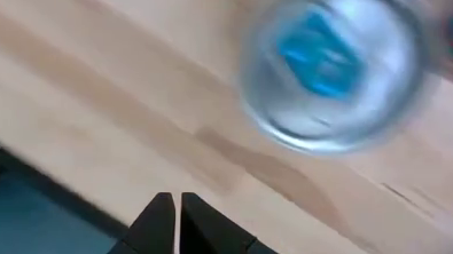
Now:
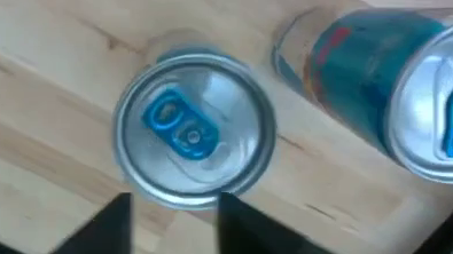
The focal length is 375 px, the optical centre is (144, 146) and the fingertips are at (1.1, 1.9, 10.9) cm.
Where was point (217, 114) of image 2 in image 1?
[362, 49]
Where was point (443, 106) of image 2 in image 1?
out of view
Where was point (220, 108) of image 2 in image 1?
[369, 42]
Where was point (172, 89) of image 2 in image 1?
[319, 13]
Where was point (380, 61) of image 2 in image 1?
out of view
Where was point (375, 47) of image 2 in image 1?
out of view
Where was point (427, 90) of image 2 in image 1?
out of view
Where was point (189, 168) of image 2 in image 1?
[312, 105]
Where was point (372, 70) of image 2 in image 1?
out of view
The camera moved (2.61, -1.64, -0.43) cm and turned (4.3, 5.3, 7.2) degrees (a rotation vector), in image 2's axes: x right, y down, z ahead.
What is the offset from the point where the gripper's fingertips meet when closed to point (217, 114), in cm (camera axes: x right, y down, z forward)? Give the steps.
In image 1: (362, 49)
Lens distortion: small
With the camera's turn undone = (362, 49) rotated by (-4.3, -5.3, -7.2) degrees = (303, 60)
Shift in x = 303 - 217 = 86 px
Pixels from centre = 303 - 144 = 159 px
Depth = (focal length × move right - pixels from centre × move ahead) / shift = (375 × 2.61 - 159 × (-0.43)) / 86 = (978.75 - (-68.37)) / 86 = 1047.12 / 86 = 12.2 cm
Right of the camera = (x - centre x) × depth / focal length = (217 - 144) × 12.2 / 375 = 2.4 cm
Down from the camera = (y - centre y) × depth / focal length = (114 - 146) × 12.2 / 375 = -1.0 cm
From the fingertips = (right, down, depth) - fingertips = (2.4, -1.0, 12.2) - (1.1, 1.9, 10.9) = (1.3, -2.9, 1.3) cm
Between the fingers? no
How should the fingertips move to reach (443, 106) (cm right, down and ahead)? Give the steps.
In image 1: out of view, so can't triangulate
Depth by eye ≈ 11.0 cm
Right of the camera = (x - centre x) × depth / focal length = (443 - 144) × 11.0 / 375 = 8.8 cm
Down from the camera = (y - centre y) × depth / focal length = (106 - 146) × 11.0 / 375 = -1.2 cm
From the fingertips = (right, down, depth) - fingertips = (8.8, -1.2, 11.0) - (1.1, 1.9, 10.9) = (7.7, -3.1, 0.1) cm
Between the fingers? no
